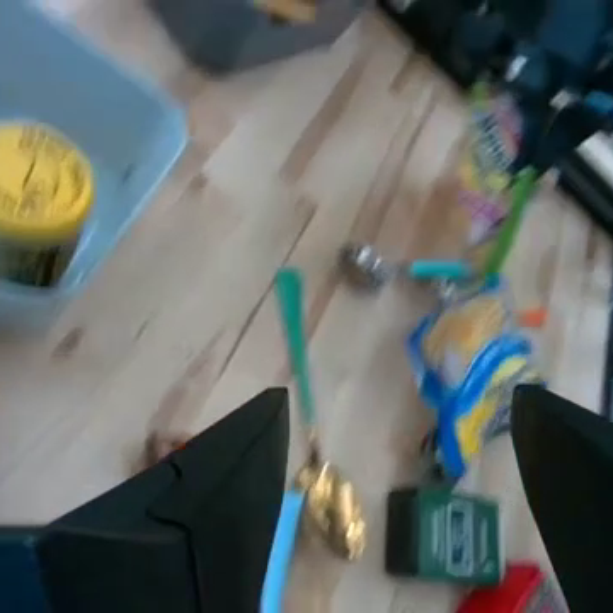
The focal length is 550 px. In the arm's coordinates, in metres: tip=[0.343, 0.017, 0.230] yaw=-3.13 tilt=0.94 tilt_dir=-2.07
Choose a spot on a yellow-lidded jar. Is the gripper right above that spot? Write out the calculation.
Yellow-lidded jar: pixel (21, 194)
Going straight down, the gripper lands at: (121, 506)
Gap right in the image ≈ -0.080 m
Gap up in the image ≈ 0.101 m
Image right, in the arm's axes = (cos(yaw), sin(yaw)) = (cos(-3.13), sin(-3.13)) = (-1.000, -0.012)
Image up, in the arm's axes = (-sin(yaw), cos(yaw)) = (0.012, -1.000)
Move = gap right × image right + gap up × image up = -0.080 × (-1.000, -0.012) + 0.101 × (0.012, -1.000) = (0.081, -0.100) m
New position = tip + move = (0.343, 0.017) + (0.081, -0.100) = (0.424, -0.083) m
Distance to move = √(0.081² + (-0.100)²) = 0.129 m
Lined up (within 0.02 m)? 0.129 ≥ 0.02, so no
